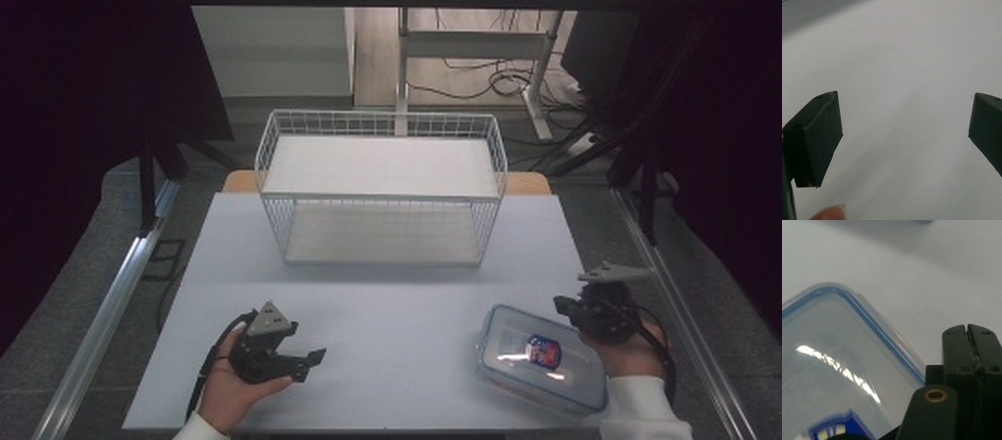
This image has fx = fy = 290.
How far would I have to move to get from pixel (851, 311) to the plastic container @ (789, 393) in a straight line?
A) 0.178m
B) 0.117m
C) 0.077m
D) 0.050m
C
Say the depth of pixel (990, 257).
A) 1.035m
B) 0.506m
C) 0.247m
C
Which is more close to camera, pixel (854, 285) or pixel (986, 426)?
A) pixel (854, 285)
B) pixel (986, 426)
B
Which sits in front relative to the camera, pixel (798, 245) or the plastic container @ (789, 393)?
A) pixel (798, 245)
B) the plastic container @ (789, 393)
B
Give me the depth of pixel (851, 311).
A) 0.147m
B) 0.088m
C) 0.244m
C
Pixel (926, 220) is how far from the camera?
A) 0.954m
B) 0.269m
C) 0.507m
B
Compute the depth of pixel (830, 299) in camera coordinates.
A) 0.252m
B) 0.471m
A
